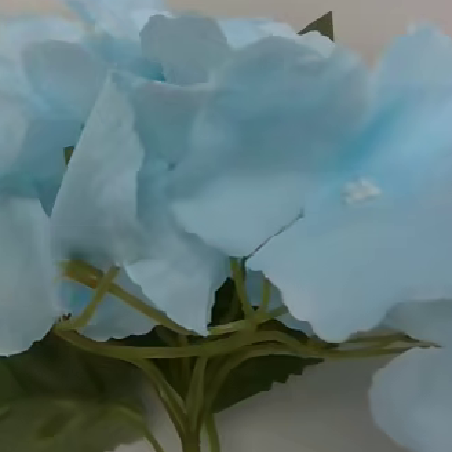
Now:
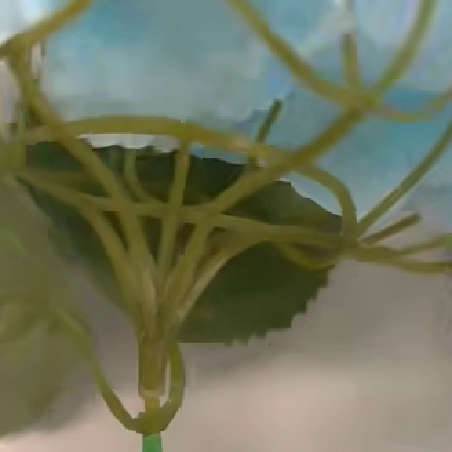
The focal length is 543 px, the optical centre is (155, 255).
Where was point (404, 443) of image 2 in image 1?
out of view
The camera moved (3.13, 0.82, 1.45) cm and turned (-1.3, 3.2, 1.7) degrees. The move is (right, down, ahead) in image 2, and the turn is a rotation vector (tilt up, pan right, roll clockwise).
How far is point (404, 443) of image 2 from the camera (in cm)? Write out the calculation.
Same point in image 1: out of view, so can't triangulate
Estimated depth ≈ 15.8 cm
